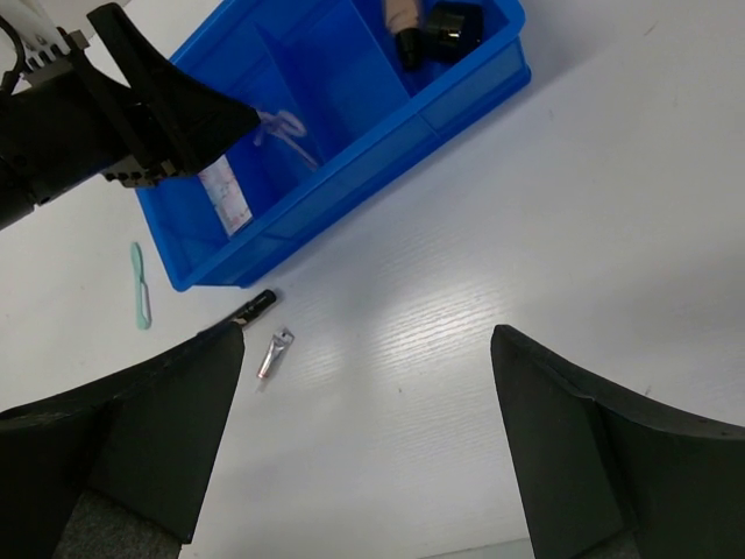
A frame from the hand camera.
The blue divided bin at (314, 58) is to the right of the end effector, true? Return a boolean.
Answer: False
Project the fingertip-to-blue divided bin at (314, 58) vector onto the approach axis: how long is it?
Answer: Approximately 365 millimeters.
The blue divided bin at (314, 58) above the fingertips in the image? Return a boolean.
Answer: True.
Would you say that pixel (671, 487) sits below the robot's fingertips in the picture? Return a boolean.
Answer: True.
